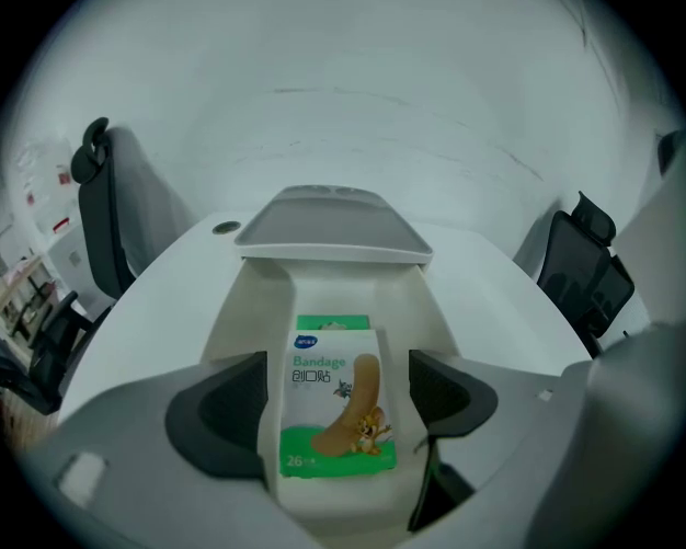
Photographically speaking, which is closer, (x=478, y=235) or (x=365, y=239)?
(x=365, y=239)

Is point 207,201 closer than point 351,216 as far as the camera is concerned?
No

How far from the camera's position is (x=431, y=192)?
0.44 metres

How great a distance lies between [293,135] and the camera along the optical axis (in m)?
0.33

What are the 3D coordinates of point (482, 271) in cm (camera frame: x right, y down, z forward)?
(31.7, -0.8, 31.1)

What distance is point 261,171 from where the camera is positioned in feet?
1.22

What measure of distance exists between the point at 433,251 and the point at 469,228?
542 mm

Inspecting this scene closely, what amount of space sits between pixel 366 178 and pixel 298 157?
18.7 centimetres

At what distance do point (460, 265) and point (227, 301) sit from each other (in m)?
0.40

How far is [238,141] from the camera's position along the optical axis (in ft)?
1.02

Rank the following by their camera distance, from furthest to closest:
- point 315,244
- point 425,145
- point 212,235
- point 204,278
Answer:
point 425,145 → point 212,235 → point 204,278 → point 315,244

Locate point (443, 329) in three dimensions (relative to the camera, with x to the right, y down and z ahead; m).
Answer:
(0.072, 0.040, 0.105)

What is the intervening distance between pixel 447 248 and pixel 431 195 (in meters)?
0.19

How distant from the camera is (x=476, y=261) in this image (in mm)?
340

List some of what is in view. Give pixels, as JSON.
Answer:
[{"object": "open white box", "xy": [249, 315]}]

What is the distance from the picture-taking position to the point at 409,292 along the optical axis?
6.17 inches

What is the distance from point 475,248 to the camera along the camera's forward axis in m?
0.40

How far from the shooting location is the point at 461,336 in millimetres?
188
